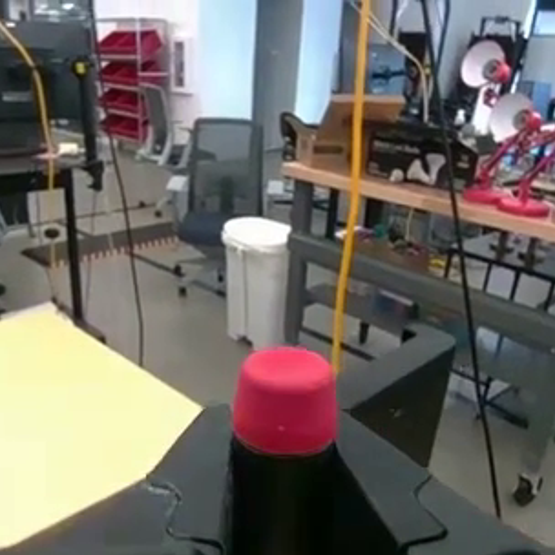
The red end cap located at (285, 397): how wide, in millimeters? 15 mm
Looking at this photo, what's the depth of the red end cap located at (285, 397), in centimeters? 8.3 cm
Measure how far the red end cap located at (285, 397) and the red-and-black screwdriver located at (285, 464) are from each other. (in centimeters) 1.0 cm
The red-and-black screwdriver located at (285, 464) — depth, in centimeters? 8.4 cm
